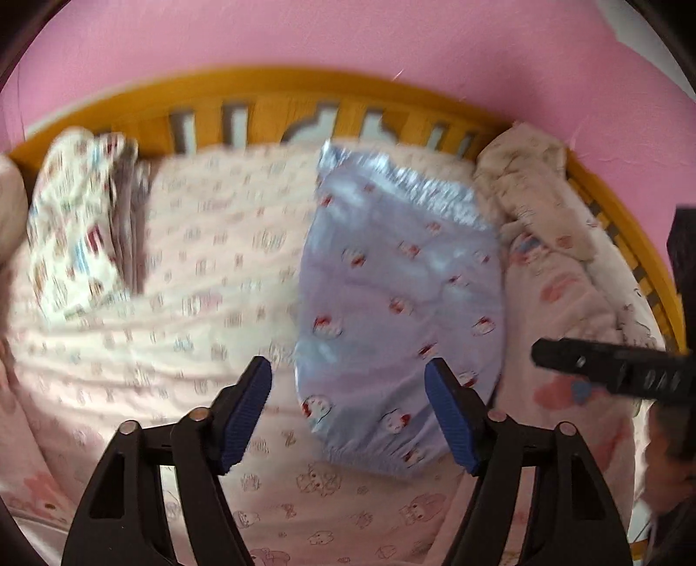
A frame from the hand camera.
Is distance camera to the spot at (295, 79) smaller than 22 centimeters? Answer yes or no.
No.
Work out which of the spot at (399, 449) and the wooden-railed cot at (209, 270) is closer to the camera.
The spot at (399, 449).
Looking from the camera, how much further away is the spot at (186, 129) than the spot at (328, 495)? (in cm)
12.1 centimeters.
What is the depth value of the spot at (290, 253)? (in cm)
31.2 centimeters.
